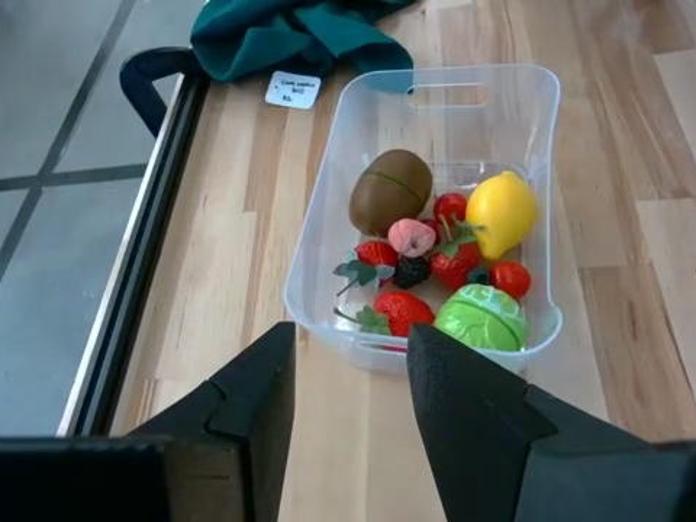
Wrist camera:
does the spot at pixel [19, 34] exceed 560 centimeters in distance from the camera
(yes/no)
No

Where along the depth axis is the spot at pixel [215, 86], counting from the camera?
Approx. 49.1 centimeters

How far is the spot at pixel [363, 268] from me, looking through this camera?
Approx. 31.4 centimeters

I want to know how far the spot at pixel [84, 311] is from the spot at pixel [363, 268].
Approx. 146.7 centimeters

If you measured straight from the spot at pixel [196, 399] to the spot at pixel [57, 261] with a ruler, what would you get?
Approx. 186.6 centimeters

